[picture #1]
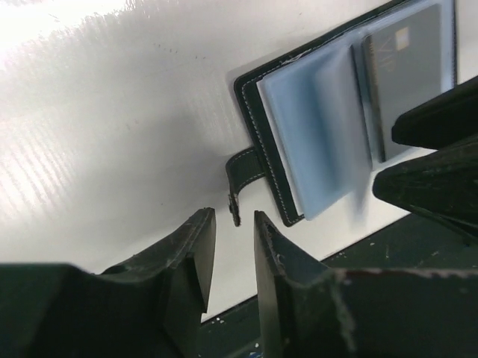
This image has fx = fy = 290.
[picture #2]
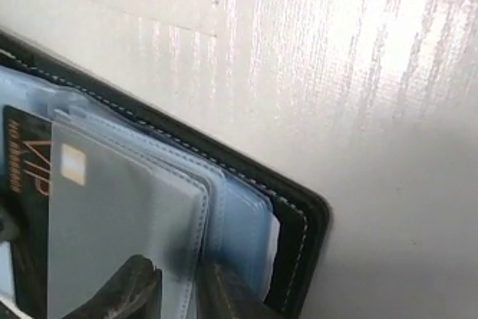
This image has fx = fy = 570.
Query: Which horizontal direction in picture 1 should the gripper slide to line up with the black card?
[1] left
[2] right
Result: 2
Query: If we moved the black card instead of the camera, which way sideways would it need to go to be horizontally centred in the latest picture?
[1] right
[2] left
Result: 1
